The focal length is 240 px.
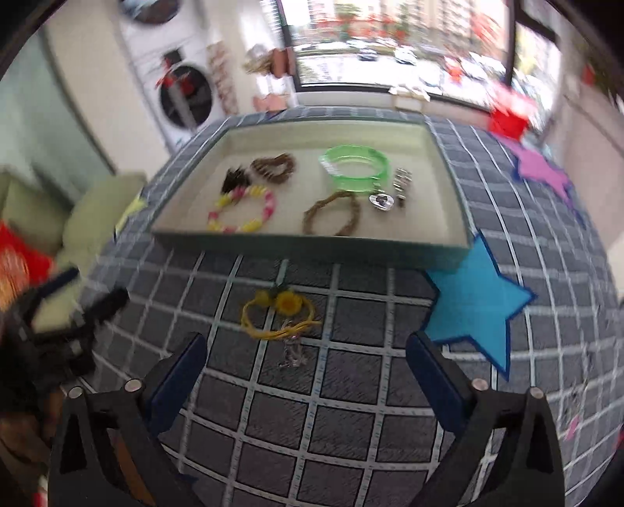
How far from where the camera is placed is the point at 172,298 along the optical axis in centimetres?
19.5

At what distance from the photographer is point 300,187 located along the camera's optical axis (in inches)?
9.50

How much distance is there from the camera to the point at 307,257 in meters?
0.189

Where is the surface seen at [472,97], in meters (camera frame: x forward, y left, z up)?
(1.165, -1.297, 1.317)

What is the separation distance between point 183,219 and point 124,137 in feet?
2.833

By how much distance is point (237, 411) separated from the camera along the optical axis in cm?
13.7

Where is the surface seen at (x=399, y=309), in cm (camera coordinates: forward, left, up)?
(16.0, -6.7, -3.1)

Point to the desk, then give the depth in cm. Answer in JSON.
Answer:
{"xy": [351, 390], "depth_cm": 13.6}

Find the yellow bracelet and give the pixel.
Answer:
(279, 316)

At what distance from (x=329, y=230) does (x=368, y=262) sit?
1.82 inches

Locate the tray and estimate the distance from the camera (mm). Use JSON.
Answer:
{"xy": [312, 244], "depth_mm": 171}

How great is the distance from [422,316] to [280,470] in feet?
0.471

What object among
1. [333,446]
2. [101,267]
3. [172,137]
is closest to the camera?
[333,446]

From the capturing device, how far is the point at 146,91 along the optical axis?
843 millimetres

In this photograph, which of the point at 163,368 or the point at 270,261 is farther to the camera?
the point at 270,261

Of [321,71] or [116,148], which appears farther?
[321,71]

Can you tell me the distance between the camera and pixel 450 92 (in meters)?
1.227

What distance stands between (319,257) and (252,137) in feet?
0.775

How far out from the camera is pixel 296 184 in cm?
24.6

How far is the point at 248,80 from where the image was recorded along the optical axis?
1381 millimetres
